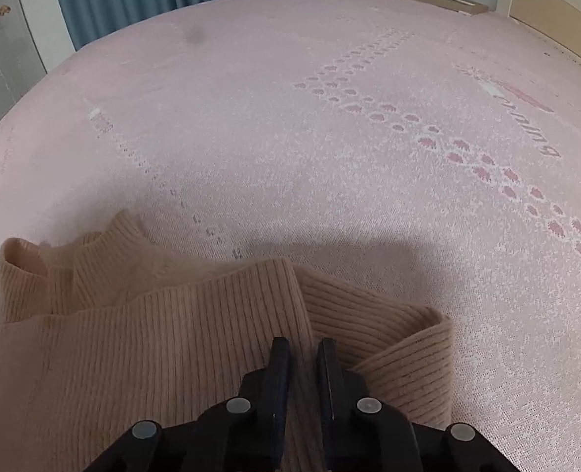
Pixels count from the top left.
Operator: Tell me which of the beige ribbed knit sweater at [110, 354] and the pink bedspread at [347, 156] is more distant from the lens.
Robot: the pink bedspread
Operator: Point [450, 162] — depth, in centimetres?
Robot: 20.3 cm
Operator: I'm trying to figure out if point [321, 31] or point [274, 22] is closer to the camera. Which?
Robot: point [321, 31]
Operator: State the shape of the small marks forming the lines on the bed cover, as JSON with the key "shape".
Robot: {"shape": "oval"}
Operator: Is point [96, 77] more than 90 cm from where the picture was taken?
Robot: no
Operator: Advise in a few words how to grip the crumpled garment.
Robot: Pinch a raised fold gently.
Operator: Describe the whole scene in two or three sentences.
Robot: A beige ribbed knit garment lies bunched up on a pale pink bedspread patterned with lines of small marks. The dark tips of a gripper reach in from the bottom edge, right by the fabric.
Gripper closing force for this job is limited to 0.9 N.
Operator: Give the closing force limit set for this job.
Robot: 0.9 N
